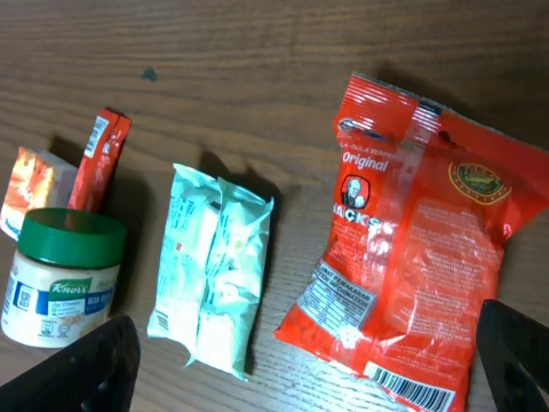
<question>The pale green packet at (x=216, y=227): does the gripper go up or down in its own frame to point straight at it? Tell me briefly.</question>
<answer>It's down.</answer>
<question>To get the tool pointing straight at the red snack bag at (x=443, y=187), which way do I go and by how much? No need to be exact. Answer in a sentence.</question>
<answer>In its own frame, the gripper should go toward the red snack bag at (x=443, y=187) by 0.07 m to the right and 0.01 m up.</answer>
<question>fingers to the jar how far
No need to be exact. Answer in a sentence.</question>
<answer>The separation between the fingertips and the jar measures 0.21 m.</answer>
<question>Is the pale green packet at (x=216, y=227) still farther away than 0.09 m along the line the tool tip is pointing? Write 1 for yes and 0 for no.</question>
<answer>1</answer>
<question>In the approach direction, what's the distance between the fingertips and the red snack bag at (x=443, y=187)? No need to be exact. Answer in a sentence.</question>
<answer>Looking down the gripper's axis, the fingertips are behind the red snack bag at (x=443, y=187) by 0.09 m.</answer>
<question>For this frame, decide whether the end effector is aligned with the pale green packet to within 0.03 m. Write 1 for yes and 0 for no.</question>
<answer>0</answer>
